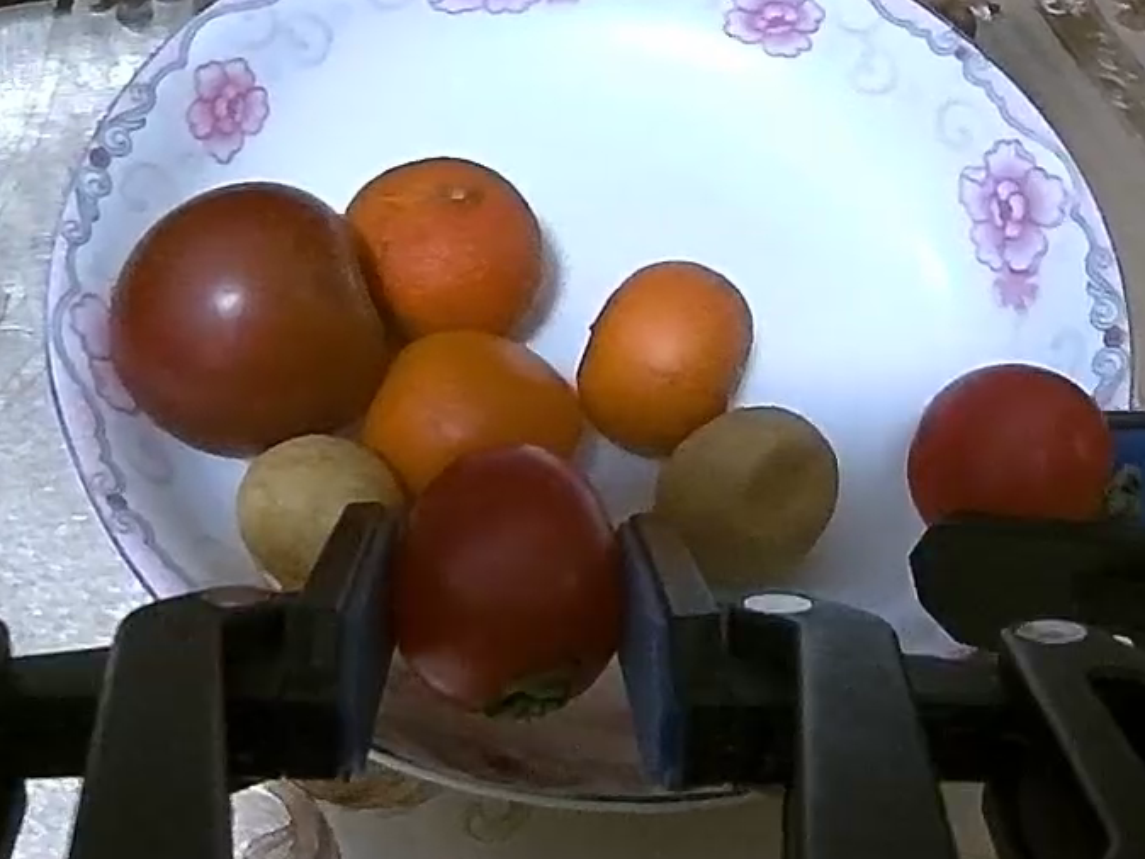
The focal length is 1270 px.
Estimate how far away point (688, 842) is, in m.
0.176
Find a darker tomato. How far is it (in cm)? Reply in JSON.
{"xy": [503, 588], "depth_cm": 13.7}
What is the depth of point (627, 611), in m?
0.135
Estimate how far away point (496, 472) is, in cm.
14.7
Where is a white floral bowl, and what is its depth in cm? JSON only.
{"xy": [683, 82], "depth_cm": 25.5}
